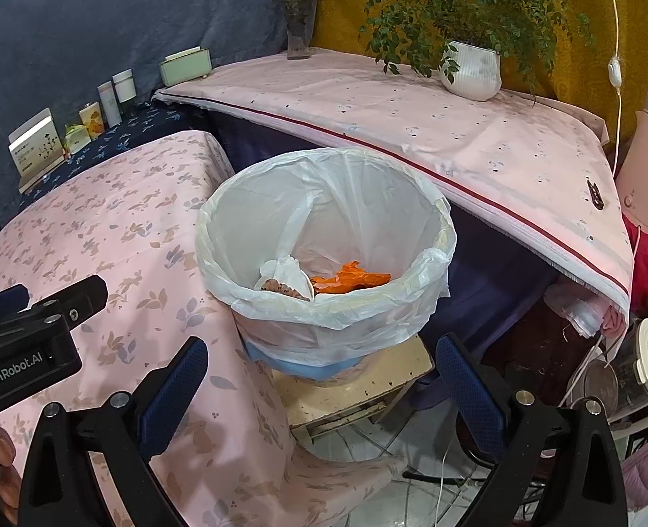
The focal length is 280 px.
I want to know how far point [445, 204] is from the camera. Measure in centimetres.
Roughly 26.9 cm.

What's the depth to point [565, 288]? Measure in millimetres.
Roughly 291 mm.

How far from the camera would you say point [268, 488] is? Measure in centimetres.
Roughly 13.0 cm.

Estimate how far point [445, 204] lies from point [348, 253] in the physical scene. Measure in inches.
Roughly 8.1 in.

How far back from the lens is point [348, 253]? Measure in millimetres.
Roughly 451 mm.

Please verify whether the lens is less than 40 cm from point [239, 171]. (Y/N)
N.

